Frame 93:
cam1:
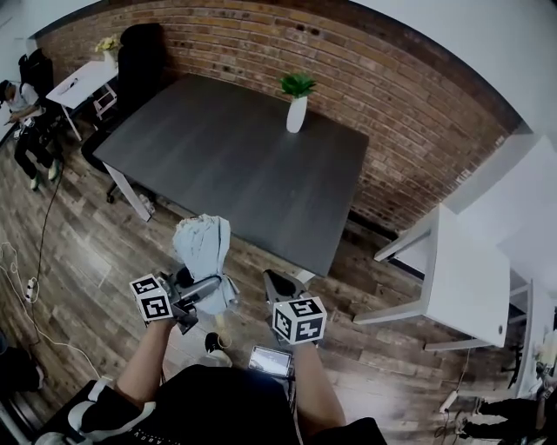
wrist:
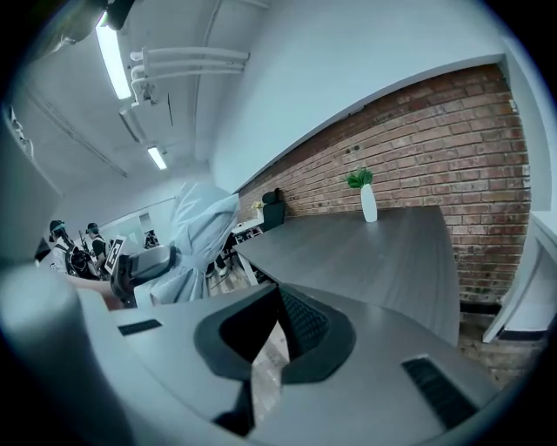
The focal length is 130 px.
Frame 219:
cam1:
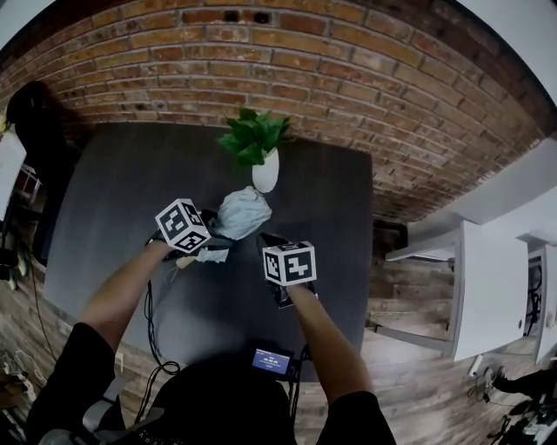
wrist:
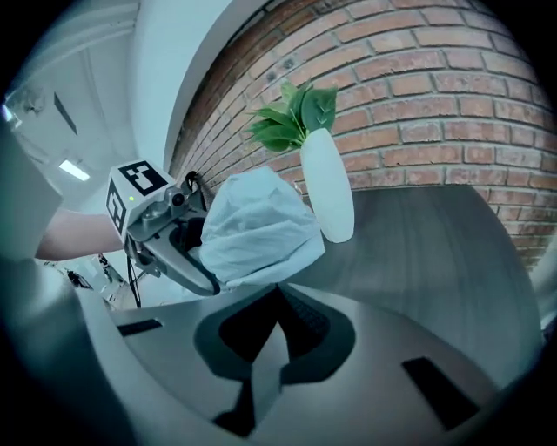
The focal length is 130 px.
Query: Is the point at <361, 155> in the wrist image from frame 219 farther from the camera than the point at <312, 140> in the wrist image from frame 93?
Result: no
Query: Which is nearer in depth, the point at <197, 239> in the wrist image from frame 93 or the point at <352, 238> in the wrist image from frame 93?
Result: point at <197, 239> in the wrist image from frame 93
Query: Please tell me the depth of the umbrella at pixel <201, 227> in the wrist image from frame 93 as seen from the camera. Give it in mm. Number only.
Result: 178
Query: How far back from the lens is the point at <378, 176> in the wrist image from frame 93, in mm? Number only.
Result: 710
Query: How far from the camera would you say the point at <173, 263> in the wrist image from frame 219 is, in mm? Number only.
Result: 104
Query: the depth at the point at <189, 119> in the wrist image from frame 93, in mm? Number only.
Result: 2061
